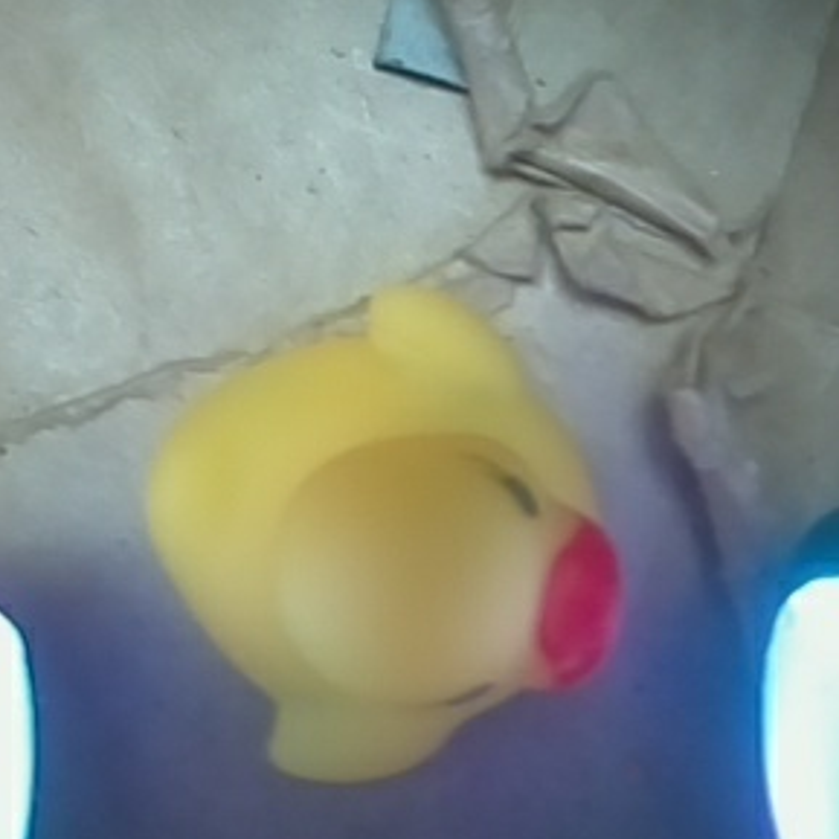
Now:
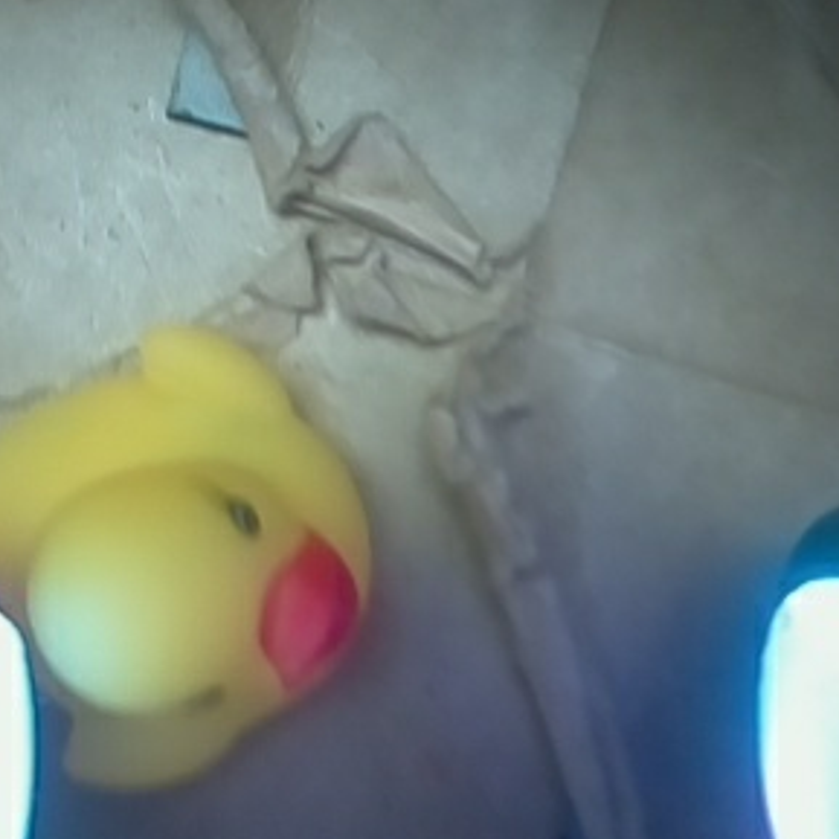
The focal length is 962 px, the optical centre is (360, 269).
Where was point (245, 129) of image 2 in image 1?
[463, 82]
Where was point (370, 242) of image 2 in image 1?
[598, 208]
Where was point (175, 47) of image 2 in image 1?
out of view
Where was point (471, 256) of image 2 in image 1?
[708, 229]
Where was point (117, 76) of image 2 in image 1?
[319, 20]
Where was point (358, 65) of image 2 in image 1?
[584, 18]
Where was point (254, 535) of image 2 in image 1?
[532, 513]
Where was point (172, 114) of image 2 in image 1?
[380, 64]
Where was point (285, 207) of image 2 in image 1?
[502, 168]
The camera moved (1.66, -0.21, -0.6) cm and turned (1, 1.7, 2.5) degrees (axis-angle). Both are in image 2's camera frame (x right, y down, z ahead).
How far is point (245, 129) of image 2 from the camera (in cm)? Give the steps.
In image 1: (463, 82)
Lens distortion: small
Corrected for the turn = (463, 82) rotated by (-1, -1.7, -2.5) degrees = (426, 96)
Disparity in x = 426 - 245 = 181 px
Pixels from centre = 426 - 360 = 66 px
Depth = (focal length * move right - pixels from centre * move ahead) / disparity = (962 * 1.66 - 66 * (-0.6)) / 181 = (1596.92 - (-39.6)) / 181 = 1636.52 / 181 = 9.0 cm
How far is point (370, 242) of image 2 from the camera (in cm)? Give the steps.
In image 1: (598, 208)
Lens distortion: small
Corrected for the turn = (598, 208) rotated by (-1, -1.7, -2.5) degrees = (565, 216)
Disparity in x = 565 - 370 = 195 px
Pixels from centre = 565 - 360 = 205 px
Depth = (focal length * move right - pixels from centre * move ahead) / disparity = (962 * 1.66 - 205 * (-0.6)) / 195 = (1596.92 - (-123)) / 195 = 1719.92 / 195 = 8.8 cm
